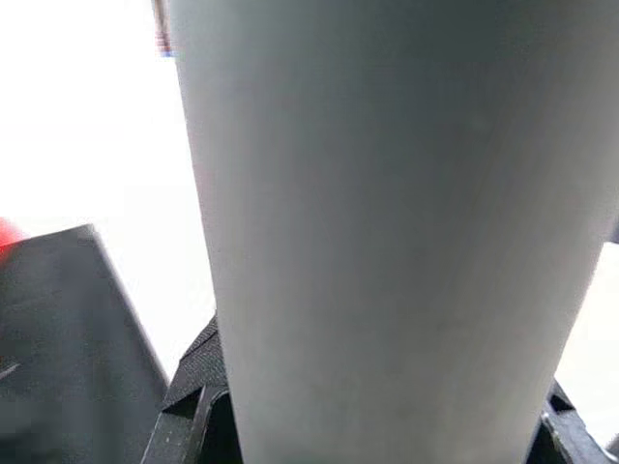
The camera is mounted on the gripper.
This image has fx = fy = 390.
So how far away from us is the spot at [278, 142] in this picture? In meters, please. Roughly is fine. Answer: 0.04 m
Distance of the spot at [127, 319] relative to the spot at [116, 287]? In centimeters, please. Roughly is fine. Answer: 6 cm
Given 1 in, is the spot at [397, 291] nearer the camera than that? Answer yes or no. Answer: No
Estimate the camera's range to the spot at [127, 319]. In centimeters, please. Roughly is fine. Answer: 32 cm
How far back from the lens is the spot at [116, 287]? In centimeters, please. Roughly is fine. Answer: 37 cm
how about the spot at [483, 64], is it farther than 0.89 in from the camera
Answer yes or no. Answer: Yes
